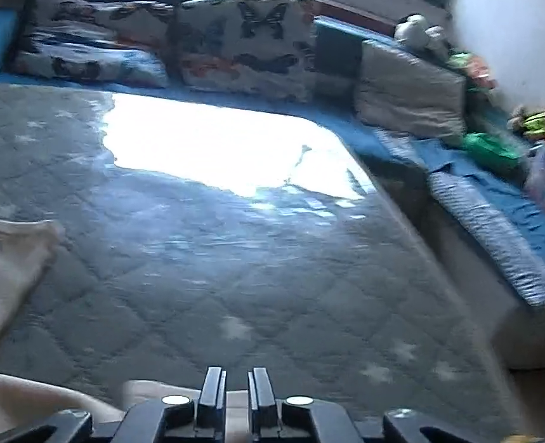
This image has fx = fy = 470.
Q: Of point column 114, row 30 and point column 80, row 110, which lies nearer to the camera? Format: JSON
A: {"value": "point column 80, row 110"}
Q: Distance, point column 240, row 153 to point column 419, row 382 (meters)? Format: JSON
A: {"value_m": 0.337}
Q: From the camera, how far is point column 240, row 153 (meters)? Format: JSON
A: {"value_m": 0.546}
